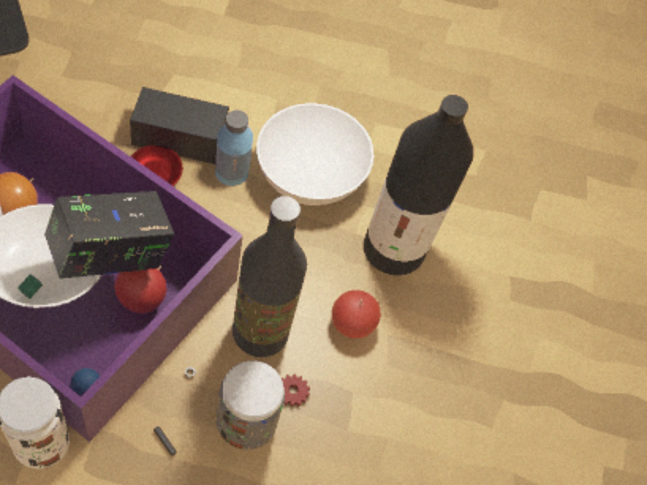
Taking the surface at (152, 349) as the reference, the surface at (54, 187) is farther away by 18 cm.
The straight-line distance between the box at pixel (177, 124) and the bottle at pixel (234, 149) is 10 cm.
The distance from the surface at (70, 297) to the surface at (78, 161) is 25 cm.
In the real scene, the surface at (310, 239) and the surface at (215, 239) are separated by 17 cm, point to point.
